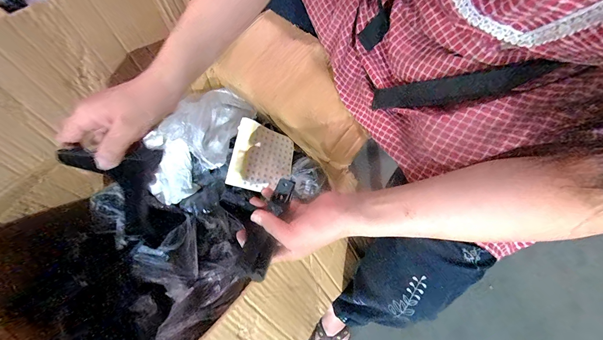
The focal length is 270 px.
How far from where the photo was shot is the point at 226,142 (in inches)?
22.02

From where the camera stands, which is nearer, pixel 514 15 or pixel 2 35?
pixel 514 15

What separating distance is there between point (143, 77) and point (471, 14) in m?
0.35

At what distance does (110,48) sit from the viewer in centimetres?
40.7

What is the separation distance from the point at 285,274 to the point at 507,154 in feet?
1.04

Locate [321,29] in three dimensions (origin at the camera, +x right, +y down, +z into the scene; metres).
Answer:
(0.034, -0.236, 0.454)

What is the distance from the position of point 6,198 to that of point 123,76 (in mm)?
258

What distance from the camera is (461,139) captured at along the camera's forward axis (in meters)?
0.32

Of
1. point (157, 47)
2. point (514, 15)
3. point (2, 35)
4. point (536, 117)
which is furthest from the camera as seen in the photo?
point (157, 47)

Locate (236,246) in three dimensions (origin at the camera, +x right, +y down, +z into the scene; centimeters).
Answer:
(-12.7, 15.1, 53.0)

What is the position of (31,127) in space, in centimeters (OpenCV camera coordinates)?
(-40.1, -6.3, 40.0)

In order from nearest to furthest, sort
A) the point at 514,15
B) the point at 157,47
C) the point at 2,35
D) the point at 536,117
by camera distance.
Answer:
the point at 514,15 → the point at 536,117 → the point at 2,35 → the point at 157,47

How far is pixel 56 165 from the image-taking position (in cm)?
44.9

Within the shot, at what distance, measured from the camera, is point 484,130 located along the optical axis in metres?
0.31

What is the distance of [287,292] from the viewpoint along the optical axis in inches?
15.81

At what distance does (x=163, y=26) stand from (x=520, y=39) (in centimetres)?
47.9

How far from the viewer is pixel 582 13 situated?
0.631ft

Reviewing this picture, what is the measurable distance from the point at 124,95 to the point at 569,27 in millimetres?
407

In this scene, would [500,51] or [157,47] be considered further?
[157,47]

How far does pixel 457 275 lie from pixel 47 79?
1.966ft

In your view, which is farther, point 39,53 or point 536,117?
point 39,53

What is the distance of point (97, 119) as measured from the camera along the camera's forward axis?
0.29 meters

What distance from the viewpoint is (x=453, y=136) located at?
1.058 ft
